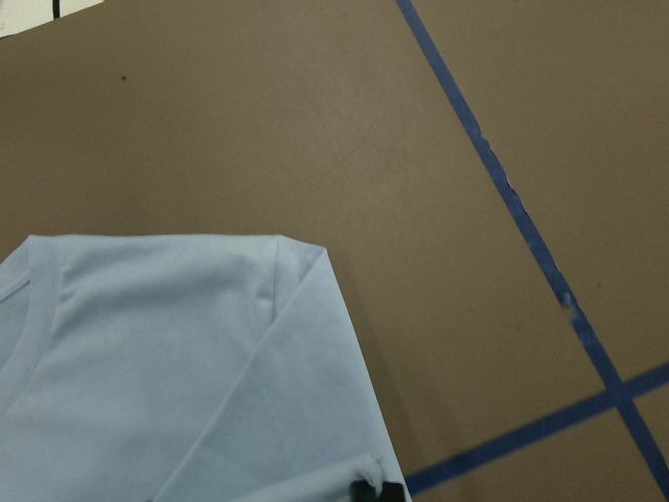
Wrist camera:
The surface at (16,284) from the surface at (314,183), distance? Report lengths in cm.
20 centimeters.
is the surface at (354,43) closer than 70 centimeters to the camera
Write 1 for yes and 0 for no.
1
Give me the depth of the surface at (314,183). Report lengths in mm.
317 millimeters.
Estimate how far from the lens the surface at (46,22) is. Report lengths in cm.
38 centimeters.
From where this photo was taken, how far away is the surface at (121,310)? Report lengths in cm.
30 centimeters.
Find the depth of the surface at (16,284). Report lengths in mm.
306 millimeters.
